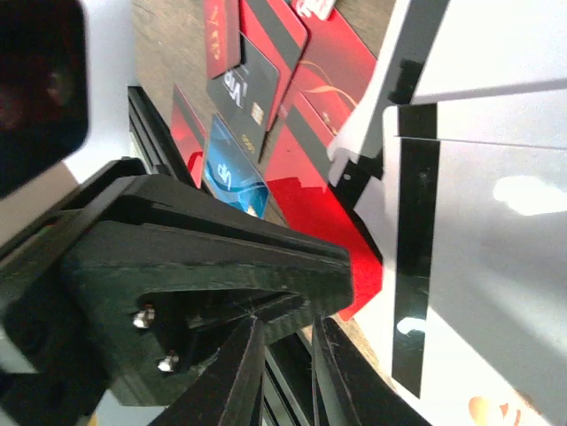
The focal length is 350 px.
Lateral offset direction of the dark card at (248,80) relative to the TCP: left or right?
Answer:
left
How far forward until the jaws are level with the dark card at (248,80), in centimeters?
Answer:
about 12.4 centimeters
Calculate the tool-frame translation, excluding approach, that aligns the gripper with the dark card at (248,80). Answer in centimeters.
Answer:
2.1 centimeters to the left, then 5.8 centimeters up
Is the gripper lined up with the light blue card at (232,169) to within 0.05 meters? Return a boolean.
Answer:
true
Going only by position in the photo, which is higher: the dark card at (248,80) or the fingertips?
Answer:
the dark card at (248,80)
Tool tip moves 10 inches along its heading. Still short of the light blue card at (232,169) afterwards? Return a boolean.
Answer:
false
